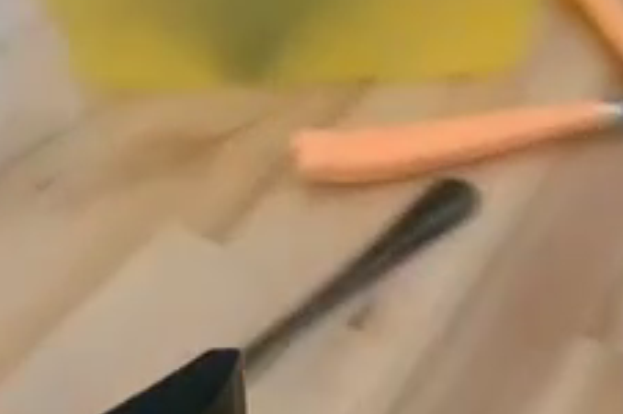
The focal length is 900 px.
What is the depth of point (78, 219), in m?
0.286
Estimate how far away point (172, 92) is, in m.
0.328
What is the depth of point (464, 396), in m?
0.245
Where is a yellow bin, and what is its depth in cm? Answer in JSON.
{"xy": [318, 1], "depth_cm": 30.4}
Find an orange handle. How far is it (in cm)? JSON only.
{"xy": [392, 153], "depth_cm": 29.5}
